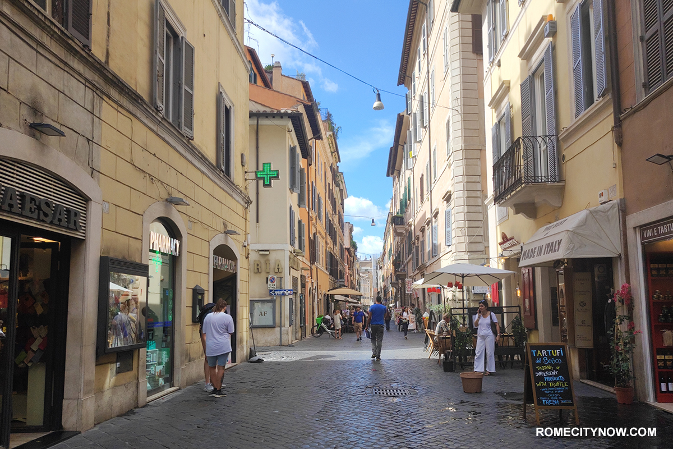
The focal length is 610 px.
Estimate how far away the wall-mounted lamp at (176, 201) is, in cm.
1022.7
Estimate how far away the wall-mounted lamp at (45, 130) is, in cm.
624.2
